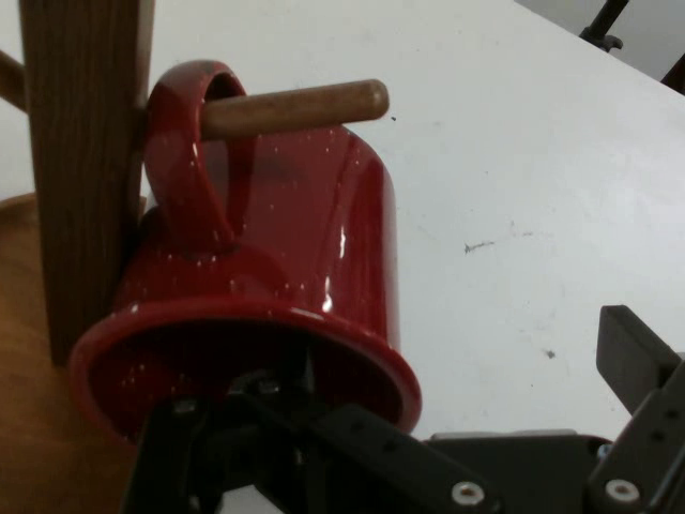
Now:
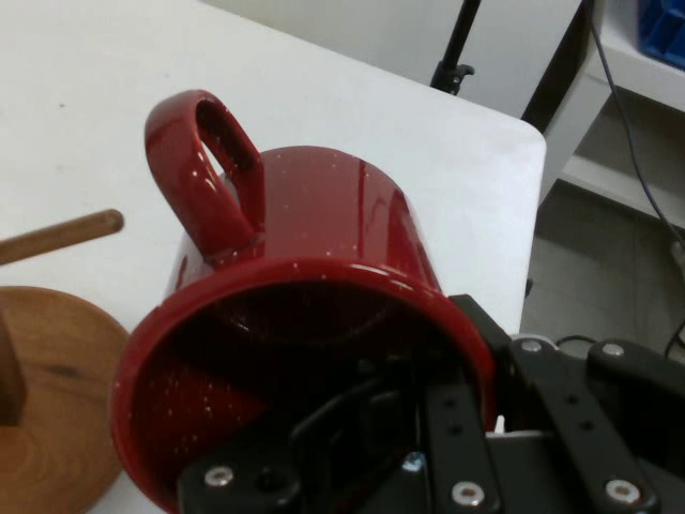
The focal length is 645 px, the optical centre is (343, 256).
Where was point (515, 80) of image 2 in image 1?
[639, 70]
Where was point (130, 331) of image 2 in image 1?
hidden
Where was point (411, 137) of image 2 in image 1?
[577, 100]
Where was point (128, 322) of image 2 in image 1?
hidden
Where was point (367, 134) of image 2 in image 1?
[528, 87]
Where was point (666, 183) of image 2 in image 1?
out of view
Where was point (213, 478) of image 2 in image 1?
on the gripper
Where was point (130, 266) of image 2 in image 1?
hidden
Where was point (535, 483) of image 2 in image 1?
on the gripper
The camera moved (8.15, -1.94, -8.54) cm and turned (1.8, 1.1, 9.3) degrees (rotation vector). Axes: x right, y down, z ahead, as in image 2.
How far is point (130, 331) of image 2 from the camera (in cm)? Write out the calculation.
Match in image 1: hidden, so can't triangulate
Estimated depth: about 39.5 cm
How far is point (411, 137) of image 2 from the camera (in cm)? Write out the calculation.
Match in image 1: (577, 100)
Lens distortion: small
With the camera's turn undone = (577, 100) rotated by (-1.8, -1.1, -9.3) degrees = (535, 88)
Parallax in x = 535 - 411 = 124 px
Pixels from centre = 535 - 343 = 192 px
Depth = (focal length * move right - pixels from centre * move ahead) / parallax = (645 * 8.15 - 192 * (-8.54)) / 124 = (5256.75 - (-1639.68)) / 124 = 6896.43 / 124 = 55.6 cm
